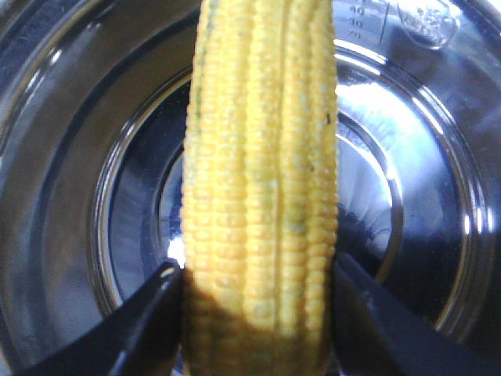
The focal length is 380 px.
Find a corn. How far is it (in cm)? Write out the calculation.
Pixel: (260, 211)
Opposite edges: (183, 188), (336, 188)
Span in the image = 336 - 183 = 153 px
Actual span ≈ 4.3 cm
Depth = focal length * actual span / span in the image = 380 * 4.3 / 153 = 10.7 cm
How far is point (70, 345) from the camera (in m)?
0.074
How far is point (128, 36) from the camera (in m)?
0.179
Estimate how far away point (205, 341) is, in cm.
9.8
